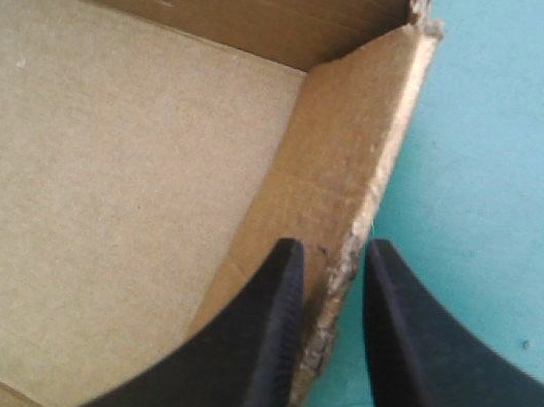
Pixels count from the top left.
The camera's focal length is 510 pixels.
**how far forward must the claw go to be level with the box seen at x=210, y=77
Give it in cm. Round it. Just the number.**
12

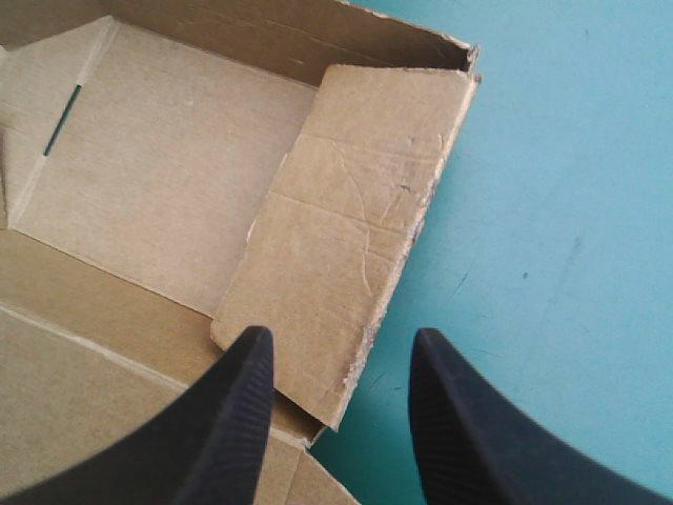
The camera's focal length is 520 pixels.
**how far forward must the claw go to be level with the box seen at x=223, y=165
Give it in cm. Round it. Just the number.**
25

